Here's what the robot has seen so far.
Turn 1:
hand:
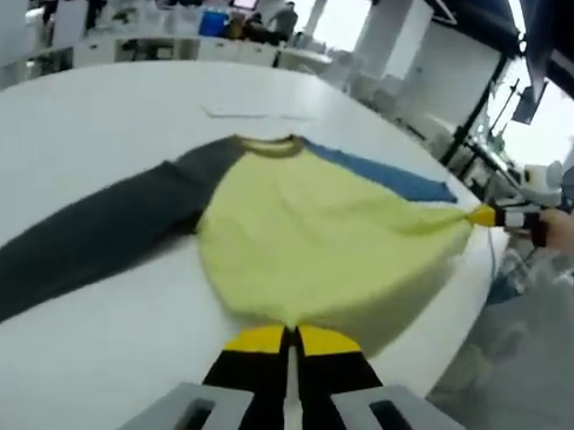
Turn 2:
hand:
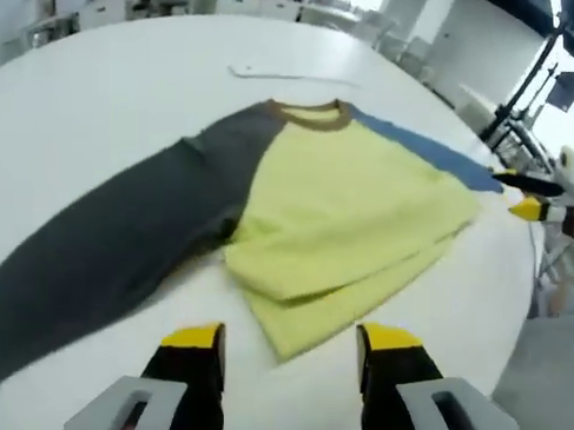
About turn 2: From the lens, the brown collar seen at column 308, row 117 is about 32.6 centimeters away.
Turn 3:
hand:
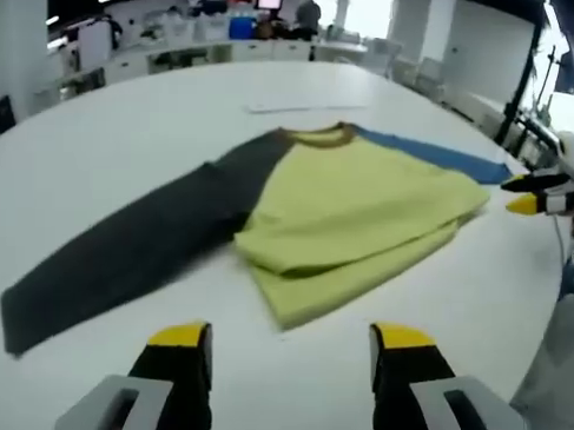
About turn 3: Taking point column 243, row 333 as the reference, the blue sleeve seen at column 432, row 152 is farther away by 24.8 centimeters.
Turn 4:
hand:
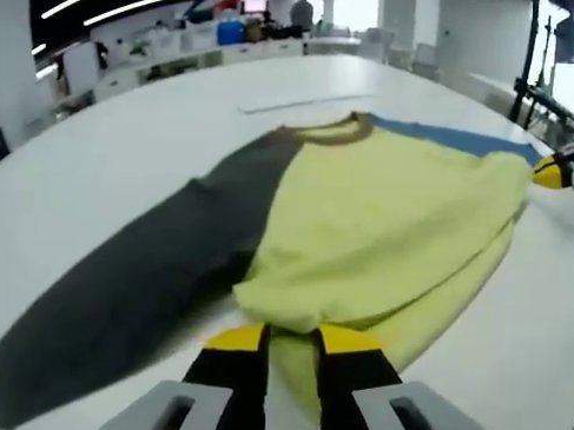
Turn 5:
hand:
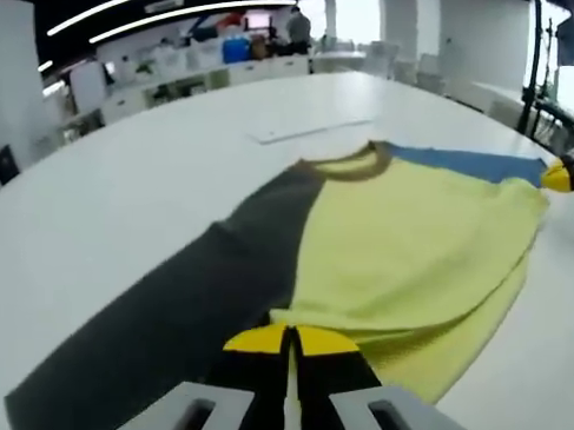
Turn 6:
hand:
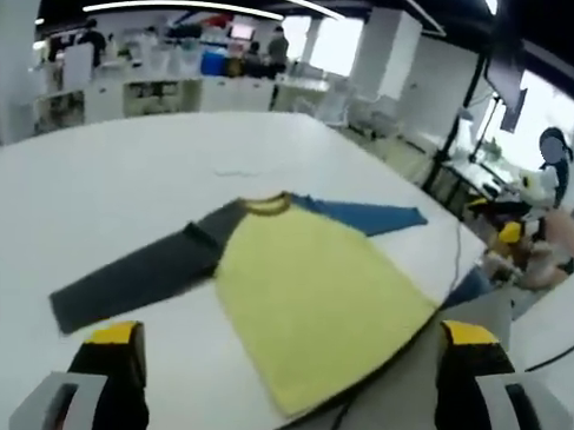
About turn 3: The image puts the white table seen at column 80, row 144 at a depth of 35.3 centimeters.
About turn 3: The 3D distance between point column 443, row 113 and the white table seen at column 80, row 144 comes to 101.7 centimeters.
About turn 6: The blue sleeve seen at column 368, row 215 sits 65.2 centimeters from the camera.
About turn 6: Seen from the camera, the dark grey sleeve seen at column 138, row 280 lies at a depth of 34.7 centimeters.
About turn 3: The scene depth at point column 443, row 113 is 68.2 centimeters.
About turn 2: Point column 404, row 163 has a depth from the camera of 33.1 centimeters.
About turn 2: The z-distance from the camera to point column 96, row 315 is 12.4 centimeters.
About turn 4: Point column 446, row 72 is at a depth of 340.8 centimeters.
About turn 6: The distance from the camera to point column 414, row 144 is 471.3 centimeters.
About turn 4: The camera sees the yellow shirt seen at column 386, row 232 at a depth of 16.4 centimeters.
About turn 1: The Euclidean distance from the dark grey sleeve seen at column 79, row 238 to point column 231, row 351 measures 21.9 centimeters.
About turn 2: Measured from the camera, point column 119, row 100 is 26.2 centimeters away.
